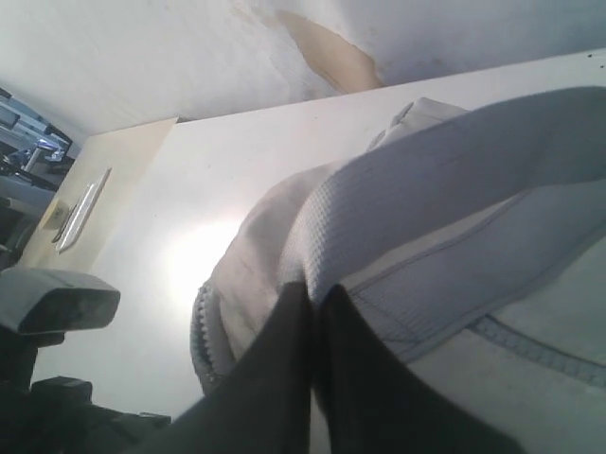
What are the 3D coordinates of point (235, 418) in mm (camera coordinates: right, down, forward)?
(-9, 29, 65)

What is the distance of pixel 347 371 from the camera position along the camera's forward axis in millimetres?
78

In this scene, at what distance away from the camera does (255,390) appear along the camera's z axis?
0.240ft

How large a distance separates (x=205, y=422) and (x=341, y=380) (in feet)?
0.074

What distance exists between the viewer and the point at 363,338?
8.9 centimetres

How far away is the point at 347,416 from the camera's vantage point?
0.216 ft

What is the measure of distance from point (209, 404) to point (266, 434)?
0.013m

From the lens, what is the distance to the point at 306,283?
11.8cm

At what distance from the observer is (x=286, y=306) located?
103 millimetres

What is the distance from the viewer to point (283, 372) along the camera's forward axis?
0.078 meters

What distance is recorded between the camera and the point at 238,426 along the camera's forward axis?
2.47 inches

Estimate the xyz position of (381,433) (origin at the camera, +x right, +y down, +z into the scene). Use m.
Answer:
(0.010, 0.029, 0.059)

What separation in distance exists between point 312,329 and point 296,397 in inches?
1.15

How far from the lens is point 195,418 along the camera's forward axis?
66mm

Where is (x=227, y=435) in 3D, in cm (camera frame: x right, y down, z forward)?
(-0.9, 2.9, 6.0)
